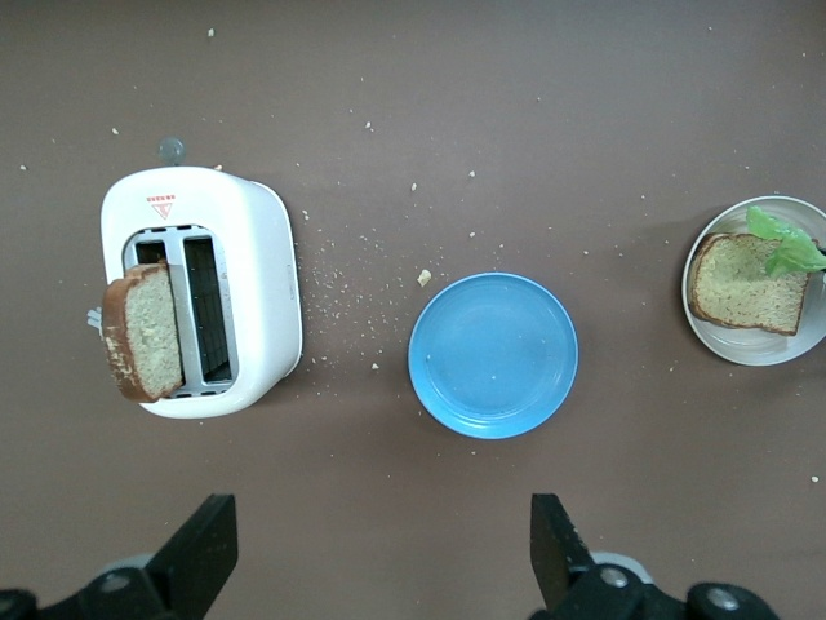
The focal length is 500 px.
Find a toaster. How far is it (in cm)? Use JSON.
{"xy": [216, 225], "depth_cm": 42.1}
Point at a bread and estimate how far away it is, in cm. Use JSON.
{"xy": [138, 328], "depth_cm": 38.0}
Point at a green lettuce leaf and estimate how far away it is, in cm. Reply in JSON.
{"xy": [795, 255], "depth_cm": 54.4}
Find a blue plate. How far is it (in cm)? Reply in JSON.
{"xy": [494, 354], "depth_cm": 60.1}
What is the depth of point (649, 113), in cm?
57.2
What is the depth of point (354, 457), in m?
0.622
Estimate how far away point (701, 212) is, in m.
0.588
